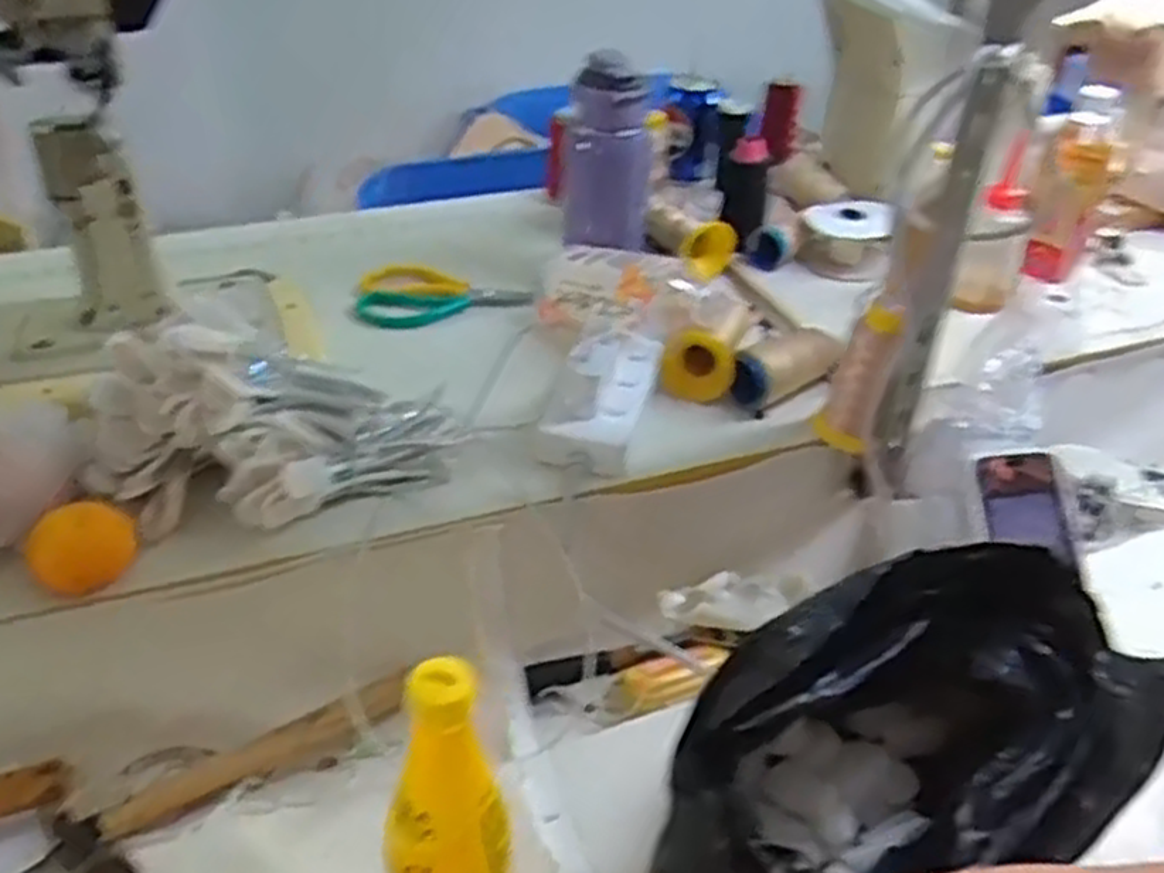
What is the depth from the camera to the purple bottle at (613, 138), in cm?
94.4
